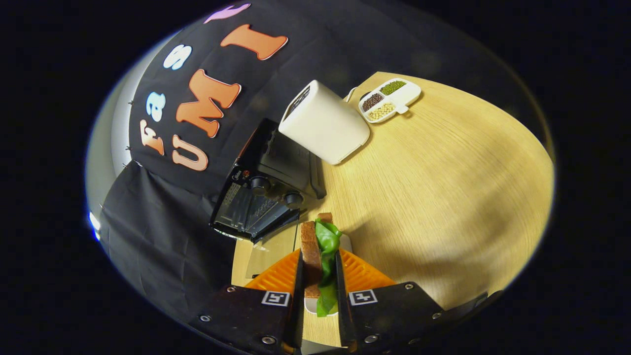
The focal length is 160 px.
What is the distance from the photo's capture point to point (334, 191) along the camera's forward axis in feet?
1.048

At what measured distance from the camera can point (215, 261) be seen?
81.5 centimetres

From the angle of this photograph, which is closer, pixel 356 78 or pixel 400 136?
pixel 400 136

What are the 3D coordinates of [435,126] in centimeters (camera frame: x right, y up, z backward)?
(18.6, 10.6, -19.5)

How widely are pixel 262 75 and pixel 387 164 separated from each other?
587 mm

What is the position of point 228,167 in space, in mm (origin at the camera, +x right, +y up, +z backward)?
(-527, 110, -817)

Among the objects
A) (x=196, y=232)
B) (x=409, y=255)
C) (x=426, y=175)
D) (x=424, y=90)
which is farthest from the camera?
(x=196, y=232)

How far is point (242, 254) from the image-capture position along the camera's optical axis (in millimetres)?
608

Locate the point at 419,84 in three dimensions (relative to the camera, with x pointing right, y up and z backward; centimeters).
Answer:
(22.8, 26.4, -24.6)

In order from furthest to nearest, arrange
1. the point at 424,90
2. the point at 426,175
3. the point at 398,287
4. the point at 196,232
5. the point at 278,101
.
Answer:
the point at 196,232, the point at 278,101, the point at 424,90, the point at 426,175, the point at 398,287

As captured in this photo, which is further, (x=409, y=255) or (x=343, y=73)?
(x=343, y=73)

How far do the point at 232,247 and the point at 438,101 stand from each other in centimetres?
135.5

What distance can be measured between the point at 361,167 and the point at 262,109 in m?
0.531

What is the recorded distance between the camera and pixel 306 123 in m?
0.258

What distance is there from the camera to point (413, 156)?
8.42 inches

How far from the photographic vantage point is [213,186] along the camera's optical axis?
36.87 inches

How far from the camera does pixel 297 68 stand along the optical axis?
445 millimetres

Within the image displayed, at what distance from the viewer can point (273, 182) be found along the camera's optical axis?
0.268m

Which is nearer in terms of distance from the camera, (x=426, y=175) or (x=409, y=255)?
(x=409, y=255)

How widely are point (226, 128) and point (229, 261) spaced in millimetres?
986

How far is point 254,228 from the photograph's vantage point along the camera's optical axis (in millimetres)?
441

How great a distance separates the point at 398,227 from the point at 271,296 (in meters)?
0.179

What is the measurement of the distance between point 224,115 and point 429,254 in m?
0.836
